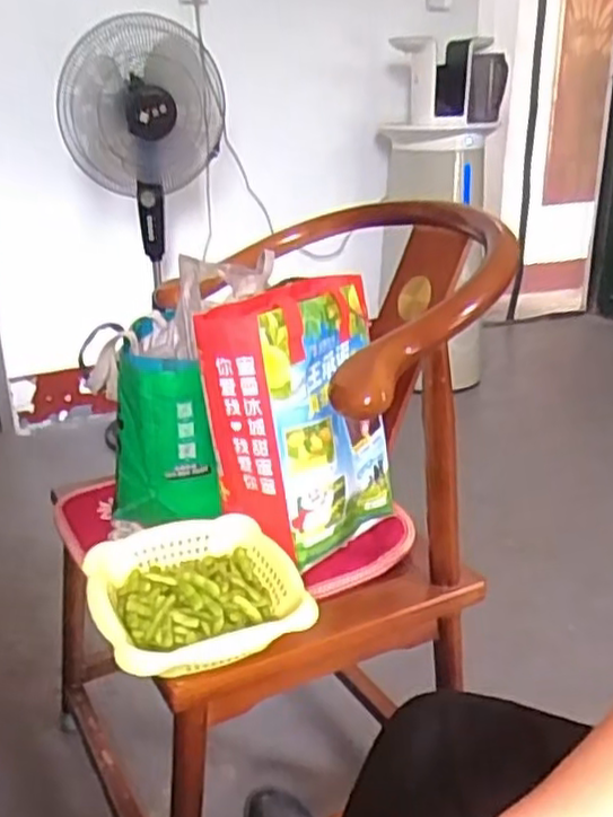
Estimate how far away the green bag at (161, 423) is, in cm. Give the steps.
Opposite edges: (172, 356), (167, 522)
Real size ≈ 22.1 cm
Size in pixels = √((172 - 167)² + (522 - 356)²) = 166 px
Focal length ≈ 770 px
Distance = focal length × real size / size in pixels = 770 × 22.1 / 166 = 102.5 cm
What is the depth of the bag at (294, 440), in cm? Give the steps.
Opposite edges: (271, 286), (314, 567)
Real size ≈ 35.3 cm
Size in pixels = √((314 - 271)² + (567 - 286)²) = 284 px
Distance = focal length × real size / size in pixels = 770 × 35.3 / 284 = 95.7 cm
